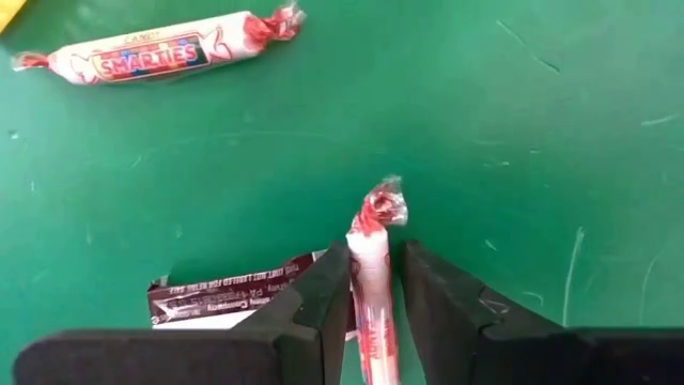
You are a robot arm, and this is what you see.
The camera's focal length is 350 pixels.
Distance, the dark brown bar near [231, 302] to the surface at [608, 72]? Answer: 13 cm.
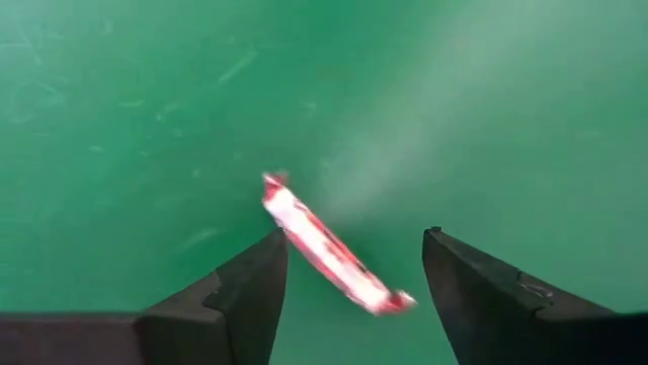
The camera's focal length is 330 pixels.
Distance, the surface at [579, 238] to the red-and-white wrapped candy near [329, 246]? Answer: 12 cm.
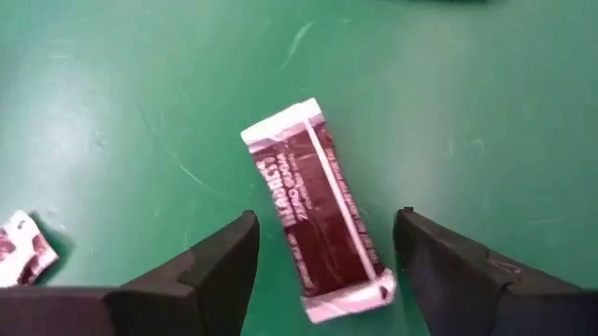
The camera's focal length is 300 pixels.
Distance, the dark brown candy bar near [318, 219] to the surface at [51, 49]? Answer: 16 cm.
